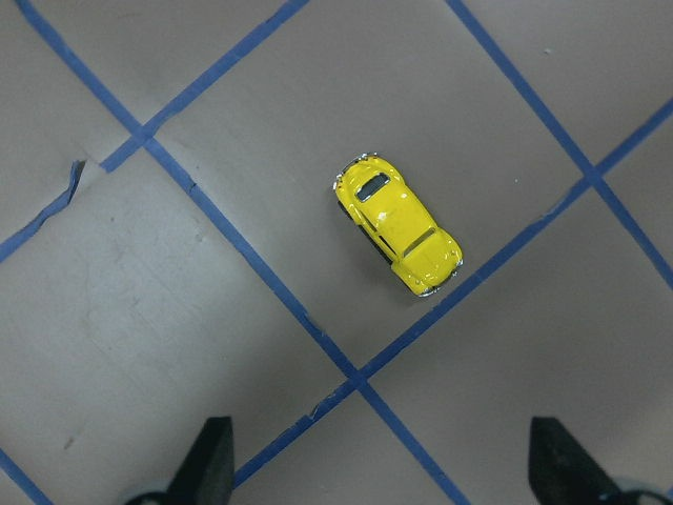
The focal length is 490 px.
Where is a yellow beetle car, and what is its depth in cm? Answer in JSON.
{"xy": [422, 253], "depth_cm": 34.5}
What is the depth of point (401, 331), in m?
0.375
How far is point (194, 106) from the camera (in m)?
0.354
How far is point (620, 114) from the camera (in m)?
0.373
